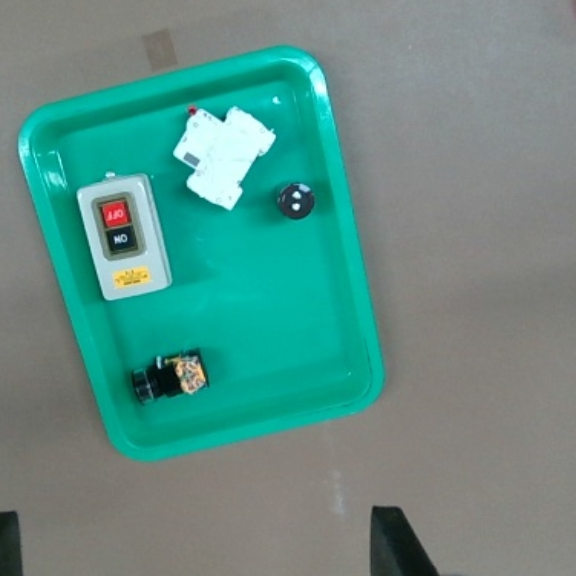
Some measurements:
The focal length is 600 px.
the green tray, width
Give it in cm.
26.2 cm
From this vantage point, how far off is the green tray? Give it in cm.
57.2 cm
